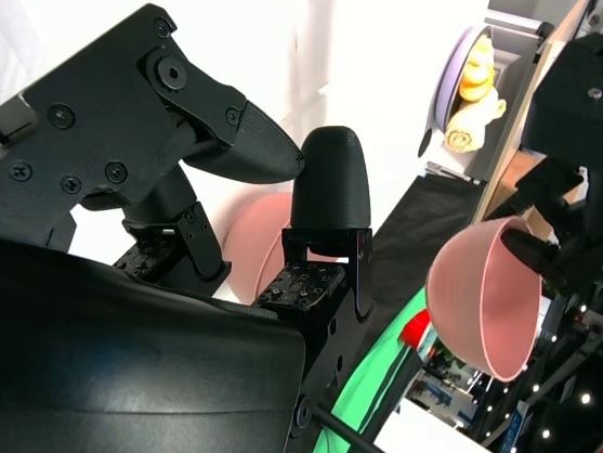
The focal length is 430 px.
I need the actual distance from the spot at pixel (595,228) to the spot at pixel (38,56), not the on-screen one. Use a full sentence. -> Going straight from the spot at pixel (595,228) to the spot at pixel (38,56) covers 33.9 cm.
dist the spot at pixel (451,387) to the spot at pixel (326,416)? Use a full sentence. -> The straight-line distance between the spot at pixel (451,387) and the spot at pixel (326,416) is 456.6 cm.
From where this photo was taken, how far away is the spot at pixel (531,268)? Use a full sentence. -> The range from the camera to the spot at pixel (531,268) is 33.8 cm.
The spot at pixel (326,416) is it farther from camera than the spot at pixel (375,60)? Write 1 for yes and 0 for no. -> 1
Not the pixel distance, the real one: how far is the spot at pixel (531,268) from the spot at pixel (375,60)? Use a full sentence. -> The 3D distance between the spot at pixel (531,268) and the spot at pixel (375,60) comes to 28.3 cm.
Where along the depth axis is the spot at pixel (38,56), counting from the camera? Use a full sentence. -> Looking through the camera, the spot at pixel (38,56) is about 19.0 cm away.
